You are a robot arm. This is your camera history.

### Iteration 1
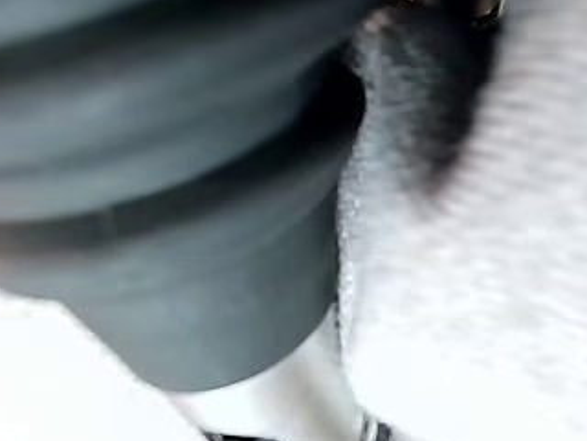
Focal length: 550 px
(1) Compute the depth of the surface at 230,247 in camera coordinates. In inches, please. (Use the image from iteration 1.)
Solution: The image puts the surface at 230,247 at a depth of 2.6 inches.
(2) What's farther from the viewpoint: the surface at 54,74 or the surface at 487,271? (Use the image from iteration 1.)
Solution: From the camera's viewpoint, the farther of the surface at 54,74 and the surface at 487,271 is the surface at 487,271.

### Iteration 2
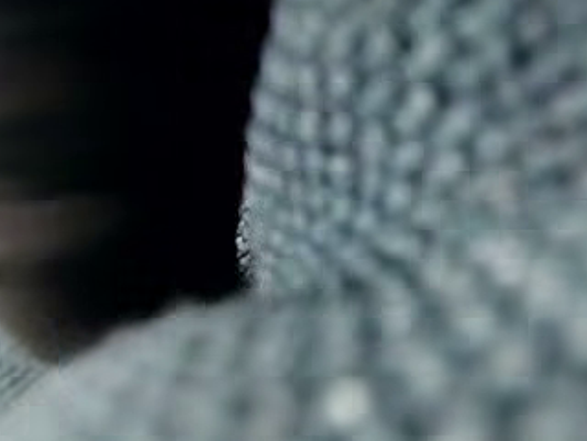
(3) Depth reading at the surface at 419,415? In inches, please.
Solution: Along the camera's viewing axis, the surface at 419,415 is 0.6 inches out.

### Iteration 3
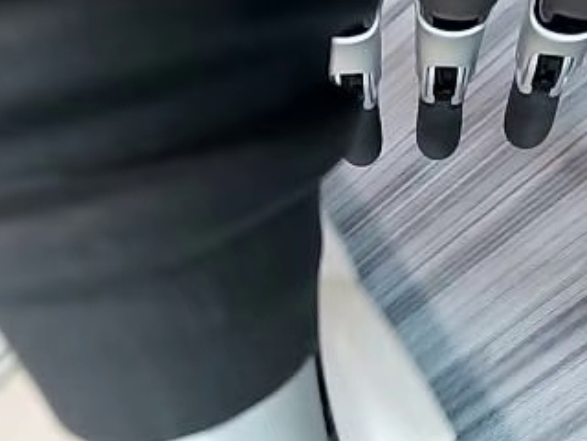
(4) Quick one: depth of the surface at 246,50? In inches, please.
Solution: From the lens, the surface at 246,50 is about 2.0 inches away.
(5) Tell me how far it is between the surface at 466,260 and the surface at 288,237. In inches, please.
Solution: The surface at 288,237 lies at a distance from the surface at 466,260 of about 21.4 inches.
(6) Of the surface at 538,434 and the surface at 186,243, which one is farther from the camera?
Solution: Measured from the camera, the farther of the surface at 186,243 and the surface at 538,434 is the surface at 538,434.
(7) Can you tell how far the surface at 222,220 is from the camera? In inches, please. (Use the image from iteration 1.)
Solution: The depth of the surface at 222,220 is 2.4 inches.
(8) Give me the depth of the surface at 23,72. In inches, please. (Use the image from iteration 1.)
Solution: The surface at 23,72 appears at a camera distance of 2.0 inches.
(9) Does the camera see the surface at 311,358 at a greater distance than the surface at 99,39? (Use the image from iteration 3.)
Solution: Yes.
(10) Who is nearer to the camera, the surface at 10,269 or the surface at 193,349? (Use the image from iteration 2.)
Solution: When the surface at 10,269 and the surface at 193,349 are compared by distance to the camera, the closer is the surface at 193,349.
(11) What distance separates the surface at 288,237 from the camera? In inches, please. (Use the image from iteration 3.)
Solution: By my estimate, the surface at 288,237 is 2.5 inches from the camera.
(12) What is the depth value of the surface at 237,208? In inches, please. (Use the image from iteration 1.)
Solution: The surface at 237,208 has a depth from the camera of 2.4 inches.
